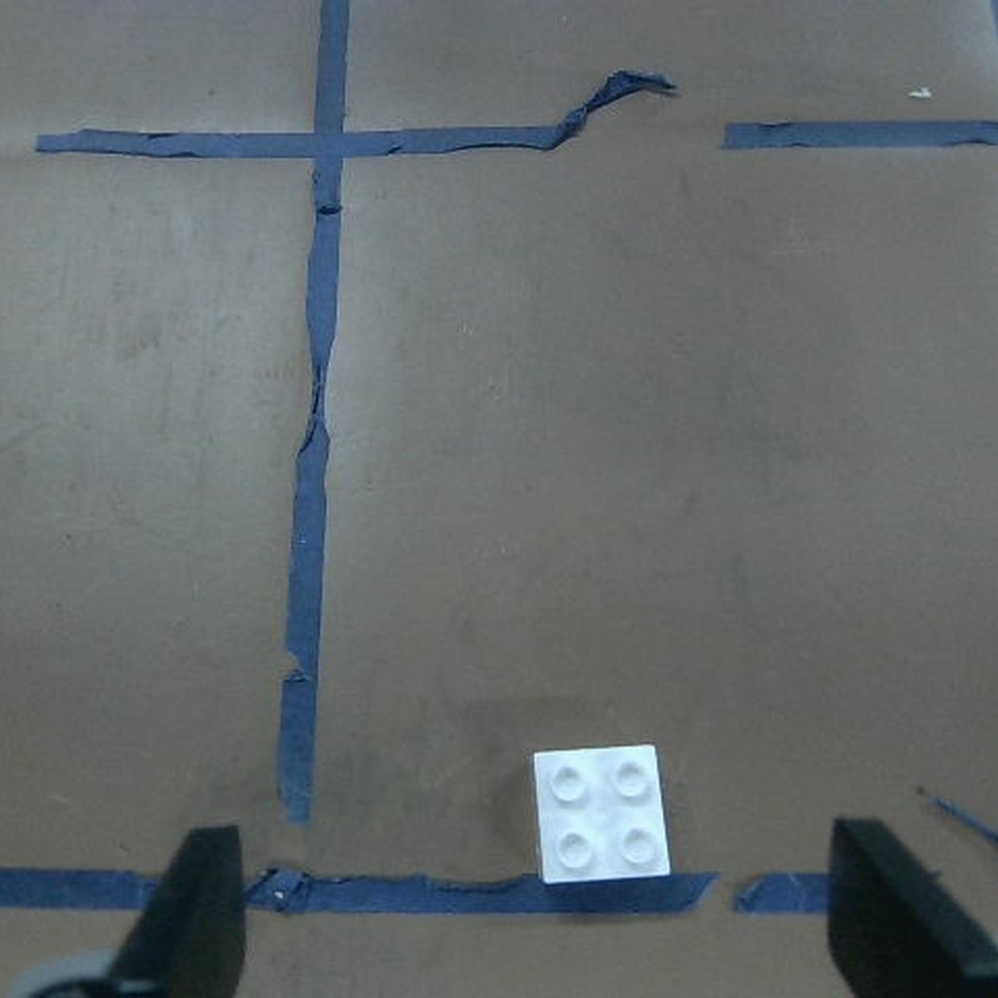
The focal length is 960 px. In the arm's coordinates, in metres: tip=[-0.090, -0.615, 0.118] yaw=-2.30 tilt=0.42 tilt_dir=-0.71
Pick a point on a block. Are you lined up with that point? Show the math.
Block: at (601, 795)
Spot straight below the gripper: (512, 842)
Error right in the picture ~ 0.023 m
Error up in the picture ~ 0.011 m
Picture right, in the arm's axes = (cos(yaw), sin(yaw)) = (cos(-2.30), sin(-2.30)) = (-0.666, -0.746)
Picture up, in the arm's axes = (-sin(yaw), cos(yaw)) = (0.746, -0.666)
Move = error right * picture right + error up * picture up = 0.023 * (-0.666, -0.746) + 0.011 * (0.746, -0.666) = (-0.007, -0.024) m
Goal = tip + move = (-0.090, -0.615) + (-0.007, -0.024) = (-0.097, -0.639) m
Length of the move = sqrt((-0.007)**2 + (-0.024)**2) = 0.025 m
Lined up (within 0.02 m)? 0.025 >= 0.02, so no
